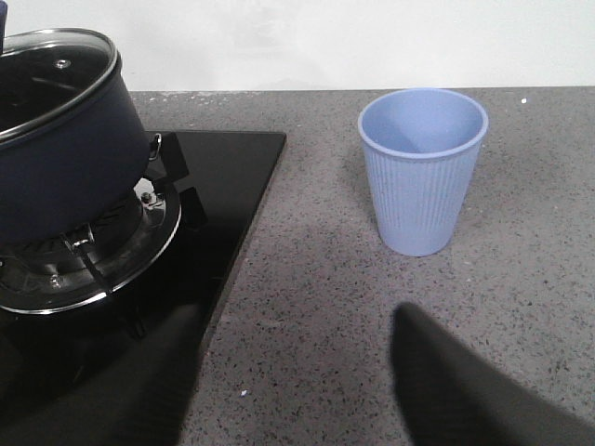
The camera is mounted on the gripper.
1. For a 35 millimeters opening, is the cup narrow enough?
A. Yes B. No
B. No
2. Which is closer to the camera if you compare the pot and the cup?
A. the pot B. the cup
A. the pot
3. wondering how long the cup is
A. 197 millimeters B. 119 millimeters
B. 119 millimeters
